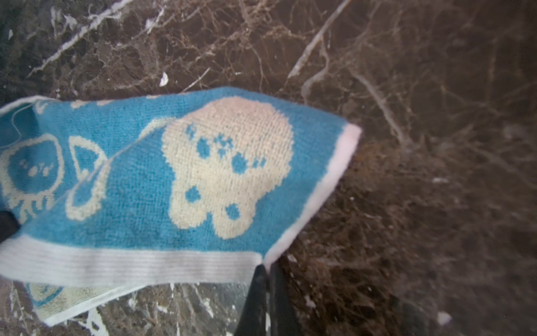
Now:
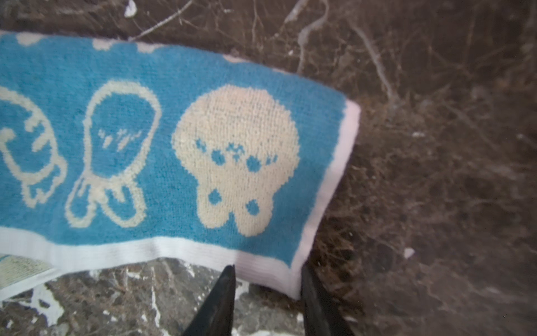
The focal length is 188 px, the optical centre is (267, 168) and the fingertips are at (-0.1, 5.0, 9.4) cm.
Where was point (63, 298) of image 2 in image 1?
[109, 323]
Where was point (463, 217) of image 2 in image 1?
[514, 281]
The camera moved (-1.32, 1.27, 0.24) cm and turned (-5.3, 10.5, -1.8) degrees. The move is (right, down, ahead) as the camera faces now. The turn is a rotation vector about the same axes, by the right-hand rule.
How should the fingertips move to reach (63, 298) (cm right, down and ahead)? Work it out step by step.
Match in image 1: (109, 323)
Lens distortion: small, but non-square pixels can throw off triangulation
Depth: about 12.9 cm
Right of the camera: about -14.1 cm
Down from the camera: about 8.3 cm
From the fingertips = (right, down, depth) - fingertips = (-14.1, 8.3, 12.9) - (-0.1, 5.0, 9.4) = (-14.0, 3.3, 3.5) cm
Is that point where the fingertips would close? no
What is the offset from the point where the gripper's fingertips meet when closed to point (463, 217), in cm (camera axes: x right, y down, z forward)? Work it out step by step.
Match in image 1: (514, 281)
Lens distortion: small
Without the rotation = (514, 281) rotated by (5.3, -10.5, 1.8) degrees = (427, 247)
Parallax in x = 427 - 463 = -36 px
Pixels from centre = 427 - 267 = 160 px
Depth = (focal length * move right - pixels from centre * move ahead) / parallax = (188 * (-1.32) - 160 * 0.24) / (-36) = (-248.16 - 38.4) / (-36) = -286.56 / (-36) = 8.0 cm
Right of the camera: about 8.4 cm
Down from the camera: about 1.9 cm
From the fingertips = (right, down, depth) - fingertips = (8.4, 1.9, 8.0) - (-0.1, 5.0, 9.4) = (8.5, -3.1, -1.4) cm
Is that point where the fingertips would close? no
